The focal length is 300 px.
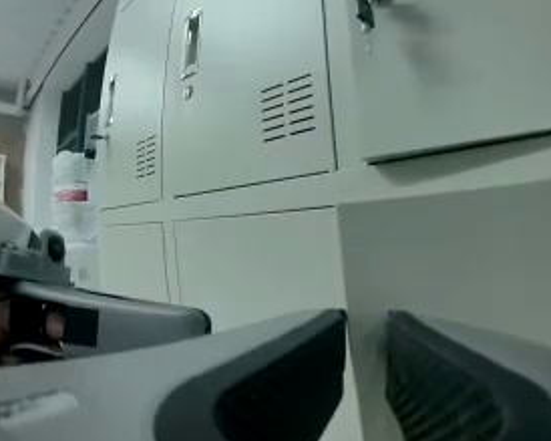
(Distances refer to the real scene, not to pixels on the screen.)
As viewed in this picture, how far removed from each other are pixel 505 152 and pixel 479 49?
0.081 m

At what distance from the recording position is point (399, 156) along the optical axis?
216 mm

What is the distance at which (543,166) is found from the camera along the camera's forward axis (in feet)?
0.503

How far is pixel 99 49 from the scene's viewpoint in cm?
276.6

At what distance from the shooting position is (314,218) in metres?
0.285

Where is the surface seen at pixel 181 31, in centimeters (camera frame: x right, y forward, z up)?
(-16.3, 43.2, 28.6)

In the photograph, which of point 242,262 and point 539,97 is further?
point 242,262

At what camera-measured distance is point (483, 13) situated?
0.512ft

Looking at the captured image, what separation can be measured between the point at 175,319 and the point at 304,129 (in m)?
0.199

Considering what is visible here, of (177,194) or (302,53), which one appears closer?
(302,53)

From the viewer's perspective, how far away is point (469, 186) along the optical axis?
191mm

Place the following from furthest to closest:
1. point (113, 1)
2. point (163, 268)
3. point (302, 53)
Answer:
point (113, 1) → point (163, 268) → point (302, 53)

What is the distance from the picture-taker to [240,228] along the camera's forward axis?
0.353 m

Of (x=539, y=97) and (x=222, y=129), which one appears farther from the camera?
(x=222, y=129)

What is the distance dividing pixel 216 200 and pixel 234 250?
65 millimetres

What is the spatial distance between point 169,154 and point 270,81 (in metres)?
0.205

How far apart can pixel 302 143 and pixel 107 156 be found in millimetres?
495

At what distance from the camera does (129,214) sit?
541 mm

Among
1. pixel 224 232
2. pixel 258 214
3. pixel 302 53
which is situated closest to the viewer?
pixel 302 53

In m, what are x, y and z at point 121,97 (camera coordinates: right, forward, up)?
(-0.315, 0.572, 0.226)

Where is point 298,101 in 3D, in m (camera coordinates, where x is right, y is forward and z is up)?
(0.019, 0.288, 0.117)

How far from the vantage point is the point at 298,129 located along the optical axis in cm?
29.1

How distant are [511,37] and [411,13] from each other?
0.281 feet
